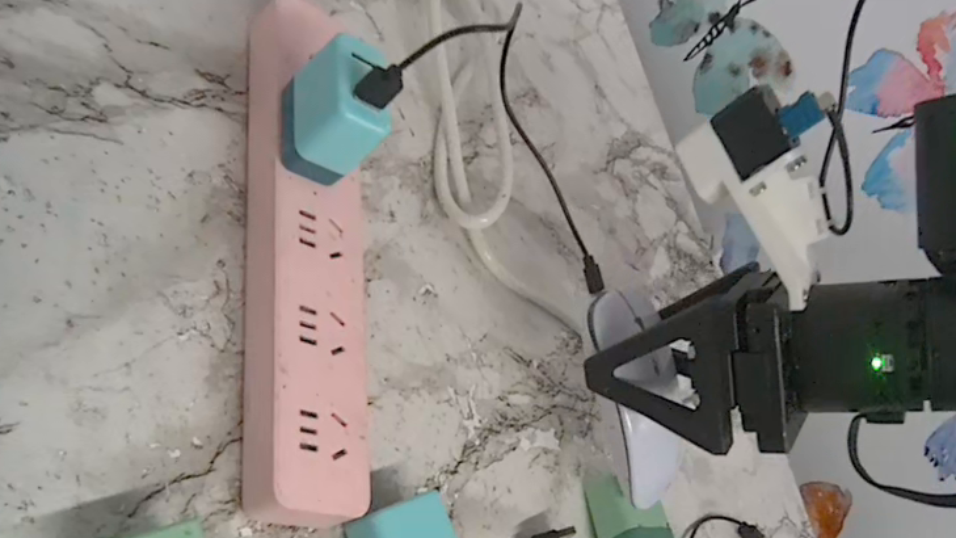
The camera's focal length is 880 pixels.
The z-distance from the camera to the teal charger at column 338, row 127 is 35.2 cm.
The real-world width of the teal charger at column 338, row 127 is close to 5.9 cm.
